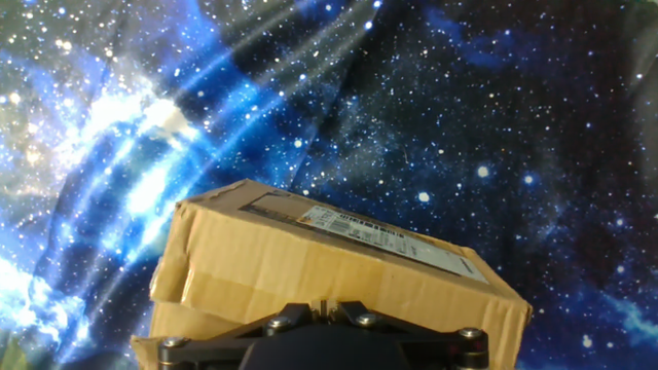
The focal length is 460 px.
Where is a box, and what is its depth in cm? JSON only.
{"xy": [268, 250], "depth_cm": 26.6}
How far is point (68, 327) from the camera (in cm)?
43.4
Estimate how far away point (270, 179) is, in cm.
40.7
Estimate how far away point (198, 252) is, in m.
0.269
